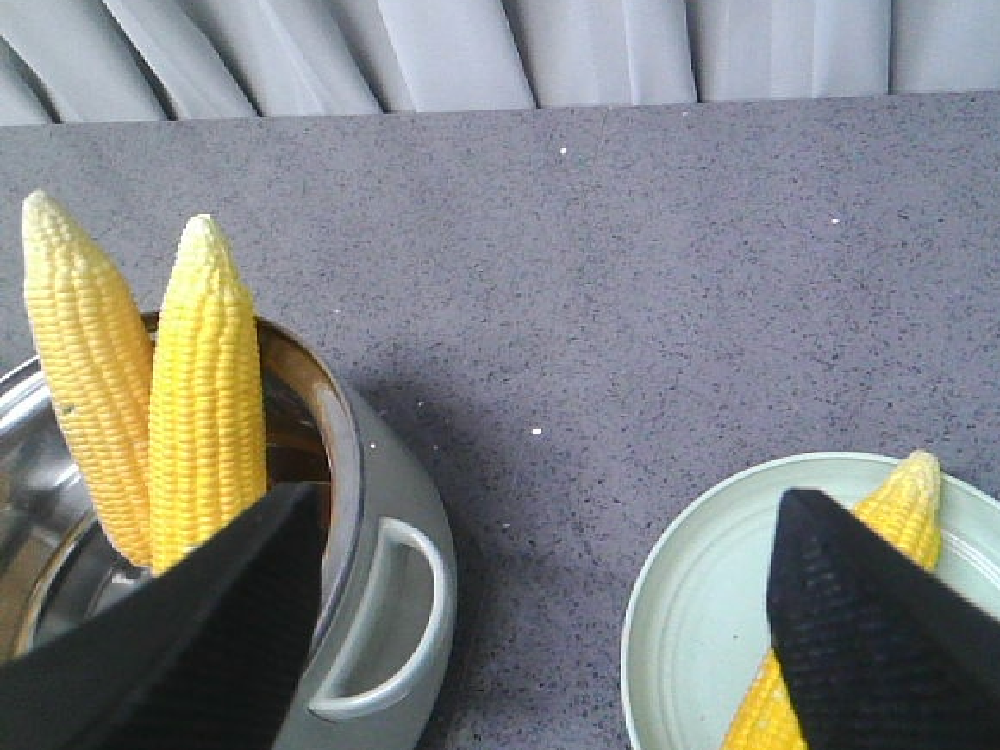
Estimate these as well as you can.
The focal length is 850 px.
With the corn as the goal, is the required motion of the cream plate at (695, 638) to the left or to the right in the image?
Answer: left
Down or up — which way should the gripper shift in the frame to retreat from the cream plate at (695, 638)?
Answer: up
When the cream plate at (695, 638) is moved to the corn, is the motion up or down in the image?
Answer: up
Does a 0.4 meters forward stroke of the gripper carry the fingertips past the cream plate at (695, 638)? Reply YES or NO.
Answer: YES
